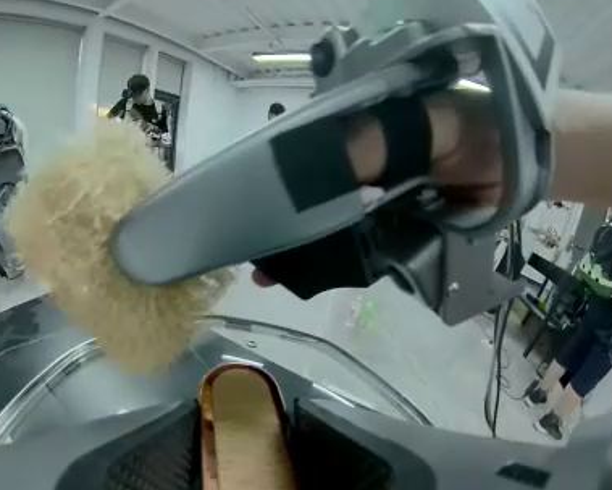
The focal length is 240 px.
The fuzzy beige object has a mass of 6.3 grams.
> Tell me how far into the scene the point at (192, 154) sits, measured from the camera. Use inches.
approximately 153.7 inches
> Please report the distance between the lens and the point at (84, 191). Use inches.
approximately 2.7 inches
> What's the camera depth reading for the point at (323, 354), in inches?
approximately 8.4 inches
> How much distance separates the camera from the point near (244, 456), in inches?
approximately 2.0 inches
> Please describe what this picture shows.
The picture shows a grey hand-held gripper device next to a fuzzy beige object, with a person's arm at the upper right and other people in a white-walled room behind.
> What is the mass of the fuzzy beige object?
The mass of the fuzzy beige object is 6.3 grams.
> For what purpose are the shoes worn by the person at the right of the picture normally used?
They are normally used to protect and cover the feet while walking or standing.
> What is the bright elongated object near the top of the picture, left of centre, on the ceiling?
A ceiling light.
